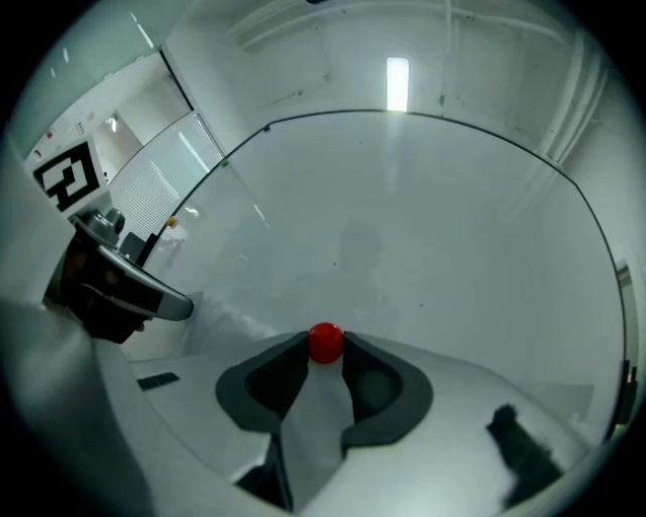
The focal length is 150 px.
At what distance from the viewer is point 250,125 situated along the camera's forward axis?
1532 mm

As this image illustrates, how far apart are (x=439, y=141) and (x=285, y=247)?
35.0 cm

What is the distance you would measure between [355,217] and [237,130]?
236.7 centimetres

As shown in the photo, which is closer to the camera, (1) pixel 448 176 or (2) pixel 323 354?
(2) pixel 323 354

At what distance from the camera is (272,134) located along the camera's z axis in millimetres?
383

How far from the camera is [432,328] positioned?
9.6 cm

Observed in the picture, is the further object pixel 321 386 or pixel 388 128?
pixel 388 128

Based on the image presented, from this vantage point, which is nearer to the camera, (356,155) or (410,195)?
(410,195)

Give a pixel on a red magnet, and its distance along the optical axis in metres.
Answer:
[325, 341], 0.101 metres

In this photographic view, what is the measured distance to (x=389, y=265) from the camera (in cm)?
12.7

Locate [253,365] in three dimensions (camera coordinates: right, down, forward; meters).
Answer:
(-0.032, 0.049, 0.058)

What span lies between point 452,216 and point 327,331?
6.82 inches

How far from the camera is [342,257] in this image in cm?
14.0

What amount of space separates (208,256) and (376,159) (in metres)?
0.286

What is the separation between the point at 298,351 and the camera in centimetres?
9.0

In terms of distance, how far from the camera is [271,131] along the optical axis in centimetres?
40.7

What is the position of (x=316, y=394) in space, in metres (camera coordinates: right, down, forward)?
(-0.005, 0.100, 0.090)

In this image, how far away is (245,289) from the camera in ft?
0.482
